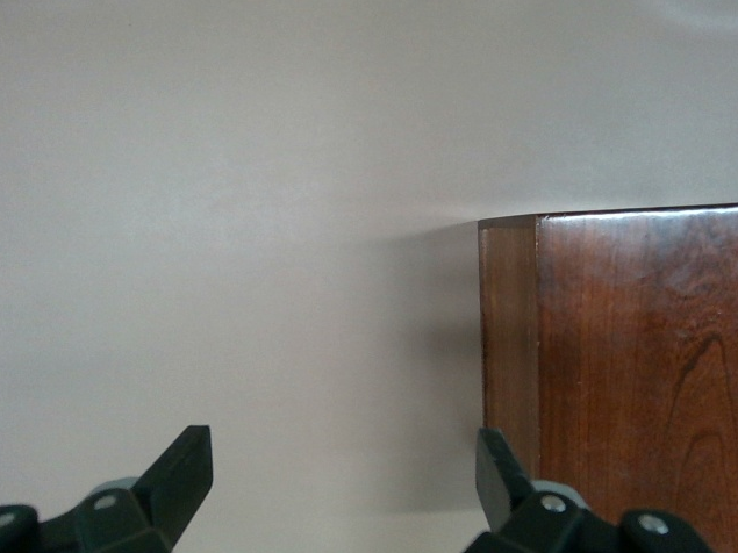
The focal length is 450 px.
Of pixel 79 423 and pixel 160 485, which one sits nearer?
pixel 160 485

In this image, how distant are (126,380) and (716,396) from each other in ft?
2.26

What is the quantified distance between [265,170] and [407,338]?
0.29m

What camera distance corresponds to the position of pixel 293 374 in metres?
0.62

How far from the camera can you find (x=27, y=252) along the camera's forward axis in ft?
1.99

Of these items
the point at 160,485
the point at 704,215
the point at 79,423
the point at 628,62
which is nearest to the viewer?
the point at 160,485

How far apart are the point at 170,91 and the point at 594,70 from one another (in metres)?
0.55

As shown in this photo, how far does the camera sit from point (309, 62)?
58.2 cm

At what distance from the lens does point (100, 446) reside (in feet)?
2.06

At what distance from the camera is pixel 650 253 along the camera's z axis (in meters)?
0.39

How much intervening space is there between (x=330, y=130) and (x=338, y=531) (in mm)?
559

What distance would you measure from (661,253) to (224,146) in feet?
1.68

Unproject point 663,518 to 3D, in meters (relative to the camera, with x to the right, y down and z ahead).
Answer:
(0.063, 0.052, 0.094)

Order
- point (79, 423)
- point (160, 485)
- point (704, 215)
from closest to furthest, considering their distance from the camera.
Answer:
point (160, 485)
point (704, 215)
point (79, 423)

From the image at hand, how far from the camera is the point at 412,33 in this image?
57.8 cm

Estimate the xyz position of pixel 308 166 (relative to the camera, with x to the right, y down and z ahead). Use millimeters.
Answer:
(-79, -144, 594)

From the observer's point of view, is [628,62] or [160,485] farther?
[628,62]

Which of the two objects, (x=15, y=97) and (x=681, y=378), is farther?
(x=15, y=97)

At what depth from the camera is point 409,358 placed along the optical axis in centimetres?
61.6

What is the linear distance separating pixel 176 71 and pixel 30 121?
20.3 cm

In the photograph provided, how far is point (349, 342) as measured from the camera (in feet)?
2.02

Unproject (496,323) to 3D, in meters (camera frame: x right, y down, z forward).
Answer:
(0.151, 0.056, 0.529)

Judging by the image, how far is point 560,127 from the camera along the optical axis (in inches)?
23.15
